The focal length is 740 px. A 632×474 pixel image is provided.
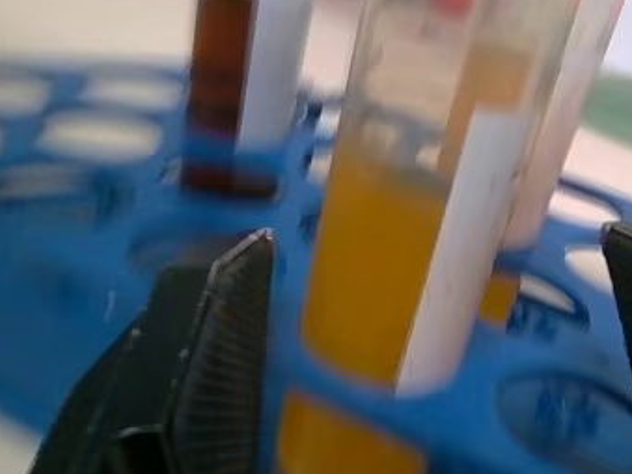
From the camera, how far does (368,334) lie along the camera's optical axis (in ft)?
0.34

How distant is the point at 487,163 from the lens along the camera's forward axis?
9.0 centimetres

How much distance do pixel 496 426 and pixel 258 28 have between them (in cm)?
11.1

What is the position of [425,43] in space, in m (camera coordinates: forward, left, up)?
(0.087, -0.013, 0.023)

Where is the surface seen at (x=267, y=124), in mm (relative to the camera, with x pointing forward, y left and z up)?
(187, 12, 28)

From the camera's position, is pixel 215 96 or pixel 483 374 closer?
pixel 483 374

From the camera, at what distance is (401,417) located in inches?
4.08

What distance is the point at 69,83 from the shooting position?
21.3 centimetres

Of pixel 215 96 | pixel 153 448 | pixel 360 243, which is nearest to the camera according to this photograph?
pixel 153 448

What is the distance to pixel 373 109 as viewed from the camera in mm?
93

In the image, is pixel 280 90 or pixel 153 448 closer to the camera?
pixel 153 448

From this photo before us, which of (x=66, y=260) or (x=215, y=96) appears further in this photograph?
(x=215, y=96)

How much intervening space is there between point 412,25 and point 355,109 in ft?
0.05

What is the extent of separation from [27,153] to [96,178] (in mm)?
16

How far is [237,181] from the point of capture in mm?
178

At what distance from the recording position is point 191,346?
7.2 centimetres

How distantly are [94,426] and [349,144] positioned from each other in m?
0.05

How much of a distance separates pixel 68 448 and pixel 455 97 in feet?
0.18

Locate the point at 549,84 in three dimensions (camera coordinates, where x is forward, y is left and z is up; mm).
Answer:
(89, -29, 19)

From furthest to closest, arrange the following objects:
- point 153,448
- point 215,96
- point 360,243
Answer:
point 215,96 → point 360,243 → point 153,448

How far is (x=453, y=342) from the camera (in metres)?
0.11

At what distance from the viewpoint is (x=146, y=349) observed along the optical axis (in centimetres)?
7.3
